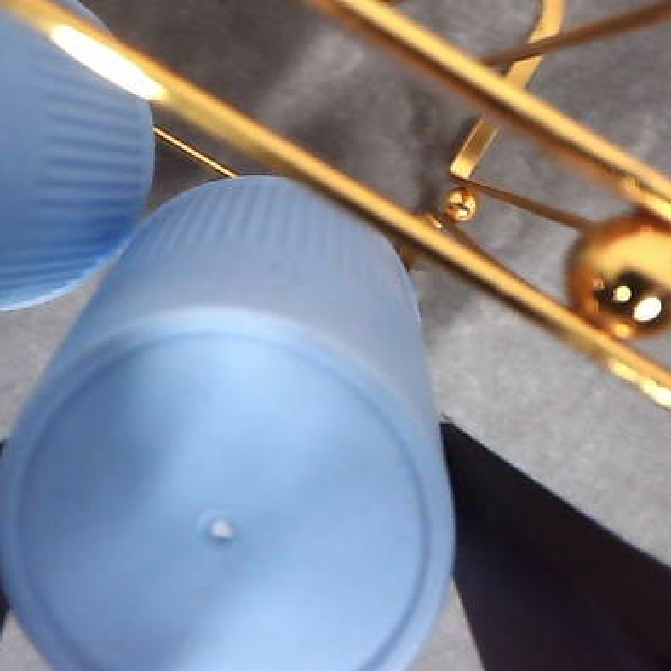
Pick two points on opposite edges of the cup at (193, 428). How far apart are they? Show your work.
Real size ~ 5.0 cm
Opposite edges: (14, 428), (438, 428)
Apparent size = 438 - 14 = 424 px
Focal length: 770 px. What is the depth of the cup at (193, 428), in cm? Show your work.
Distance from the camera = focal length * real size / apparent size = 770 * 5.0 / 424 = 9.1 cm
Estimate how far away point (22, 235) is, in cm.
11.9
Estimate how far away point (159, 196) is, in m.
0.229
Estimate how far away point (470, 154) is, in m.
0.219
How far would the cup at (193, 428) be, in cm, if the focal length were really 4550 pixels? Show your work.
Distance from the camera = focal length * real size / apparent size = 4550 * 5.0 / 424 = 53.7 cm
